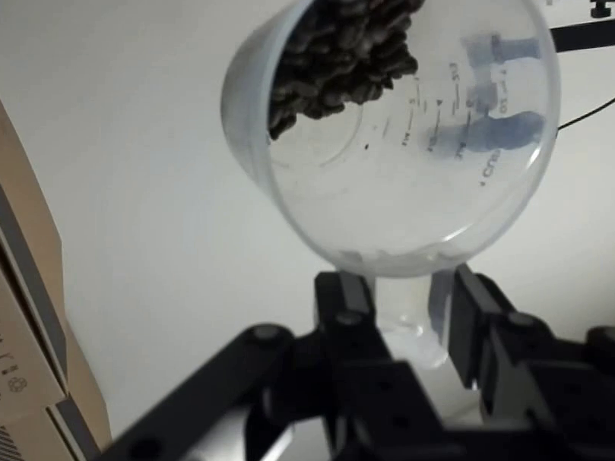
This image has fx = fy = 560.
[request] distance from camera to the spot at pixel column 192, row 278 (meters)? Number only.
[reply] 1.134
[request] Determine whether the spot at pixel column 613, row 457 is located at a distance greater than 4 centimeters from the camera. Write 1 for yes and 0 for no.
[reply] 1
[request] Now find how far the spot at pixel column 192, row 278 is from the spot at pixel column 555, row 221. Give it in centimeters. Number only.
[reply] 92.6
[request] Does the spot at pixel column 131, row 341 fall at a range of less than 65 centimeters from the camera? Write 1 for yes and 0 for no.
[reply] 0
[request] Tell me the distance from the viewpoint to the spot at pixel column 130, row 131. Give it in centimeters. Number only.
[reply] 101.4
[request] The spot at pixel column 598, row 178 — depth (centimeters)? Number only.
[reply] 142.3
